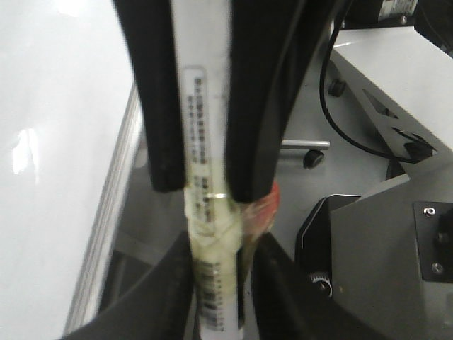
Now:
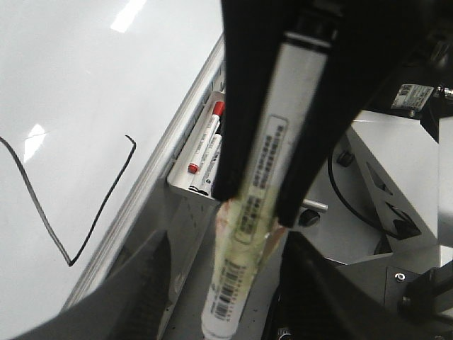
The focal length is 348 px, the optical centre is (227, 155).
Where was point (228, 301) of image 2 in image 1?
moved
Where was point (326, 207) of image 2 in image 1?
[328, 144]
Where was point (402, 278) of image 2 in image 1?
[432, 212]
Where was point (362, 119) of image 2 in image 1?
[347, 41]
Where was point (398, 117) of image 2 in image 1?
[389, 29]
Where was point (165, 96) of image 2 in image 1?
[112, 75]
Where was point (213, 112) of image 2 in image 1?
hidden
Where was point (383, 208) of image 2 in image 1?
[390, 134]
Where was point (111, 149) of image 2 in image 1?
[62, 157]
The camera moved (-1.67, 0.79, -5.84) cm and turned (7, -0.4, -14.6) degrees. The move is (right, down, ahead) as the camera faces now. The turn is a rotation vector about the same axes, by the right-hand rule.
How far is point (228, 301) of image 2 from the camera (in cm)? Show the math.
Same point in image 1: it moved, so can't triangulate
Depth by eye ~ 12.5 cm
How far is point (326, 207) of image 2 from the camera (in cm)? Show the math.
Same point in image 1: (328, 144)
Lens distortion: small
With the camera's turn undone = (328, 144) rotated by (-7, 0.4, 14.6) degrees = (326, 213)
Shift in y = 213 - 207 = 6 px, too small to triangulate
Depth by eye ~ 116.0 cm
